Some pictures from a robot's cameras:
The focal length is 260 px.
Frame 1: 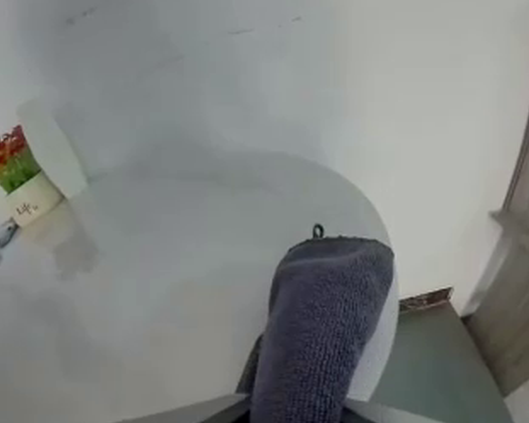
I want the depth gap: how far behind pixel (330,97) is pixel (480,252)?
From the camera, pixel (480,252) is more distant than pixel (330,97) by 20.2 cm.

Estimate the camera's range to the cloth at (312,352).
From the lens, the cloth at (312,352) is about 8.0 cm away.

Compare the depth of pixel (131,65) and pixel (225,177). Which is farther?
Of pixel (131,65) and pixel (225,177), the camera is farther from pixel (131,65).

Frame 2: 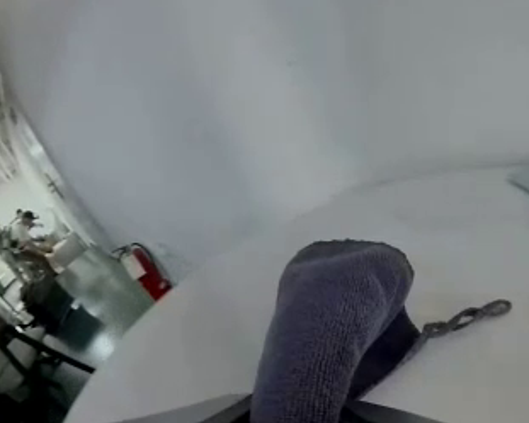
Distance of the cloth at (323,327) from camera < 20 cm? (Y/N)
Y.

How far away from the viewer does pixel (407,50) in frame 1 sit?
Pixel (407,50) in frame 1 is at a depth of 43.0 cm.

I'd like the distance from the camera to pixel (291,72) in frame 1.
From where the picture was taken, pixel (291,72) in frame 1 is about 46.2 cm away.

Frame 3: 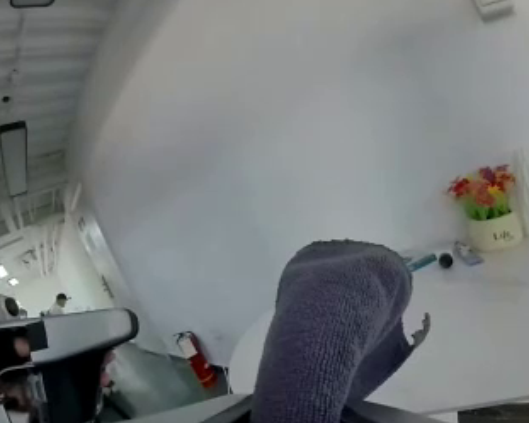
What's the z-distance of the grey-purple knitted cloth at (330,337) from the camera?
The range from the camera to the grey-purple knitted cloth at (330,337) is 8.2 cm.

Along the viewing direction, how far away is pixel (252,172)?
Pixel (252,172) lies at roughly 102.8 cm from the camera.

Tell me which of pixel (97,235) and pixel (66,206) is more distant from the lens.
Of pixel (97,235) and pixel (66,206), the one farther from the camera is pixel (66,206).

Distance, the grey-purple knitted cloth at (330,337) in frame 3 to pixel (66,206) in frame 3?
Measured in 3D, the distance from the grey-purple knitted cloth at (330,337) in frame 3 to pixel (66,206) in frame 3 is 430.7 cm.

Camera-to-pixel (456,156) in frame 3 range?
From the lens, pixel (456,156) in frame 3 is about 57.4 cm away.

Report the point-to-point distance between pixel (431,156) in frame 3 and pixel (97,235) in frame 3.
Between pixel (431,156) in frame 3 and pixel (97,235) in frame 3, the distance is 303.6 cm.

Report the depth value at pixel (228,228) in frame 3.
The camera sees pixel (228,228) in frame 3 at a depth of 120.6 cm.

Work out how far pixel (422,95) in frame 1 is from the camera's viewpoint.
In camera coordinates, pixel (422,95) in frame 1 has a depth of 47.2 cm.

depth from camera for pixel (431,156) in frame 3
The range from the camera to pixel (431,156) in frame 3 is 61.8 cm.

